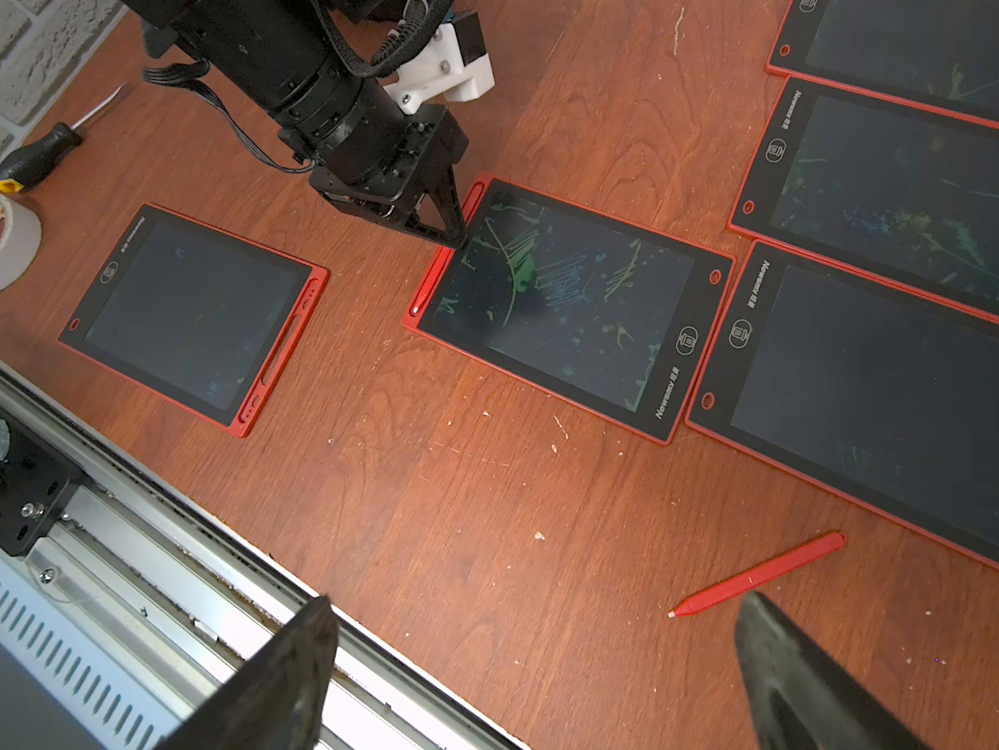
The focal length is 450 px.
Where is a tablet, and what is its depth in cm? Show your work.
Location: (576, 298)
Endpoints: (533, 384), (611, 216)
Apparent span = sqrt((611 - 533)**2 + (384 - 216)**2) = 185 px
Physical span ~ 13.8 cm
Depth = focal length * physical span / apparent span = 450 * 13.8 / 185 = 33.6 cm
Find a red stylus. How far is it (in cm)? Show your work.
Location: (828, 543)
Endpoints: (669, 616), (844, 536)
Apparent span = sqrt((844 - 669)**2 + (616 - 536)**2) = 192 px
Physical span ~ 11.7 cm
Depth = focal length * physical span / apparent span = 450 * 11.7 / 192 = 27.4 cm
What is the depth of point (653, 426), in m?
0.31
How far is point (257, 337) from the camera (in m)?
0.37
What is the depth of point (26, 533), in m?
0.34
